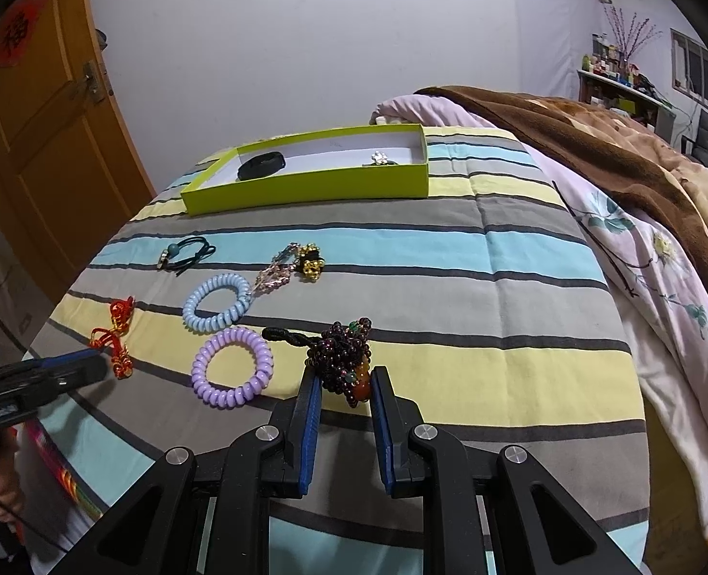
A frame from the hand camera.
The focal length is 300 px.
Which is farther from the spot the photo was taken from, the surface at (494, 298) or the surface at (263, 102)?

the surface at (263, 102)

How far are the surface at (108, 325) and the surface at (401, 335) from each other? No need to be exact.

0.26 metres

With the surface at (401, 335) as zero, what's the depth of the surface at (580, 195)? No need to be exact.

0.16 metres

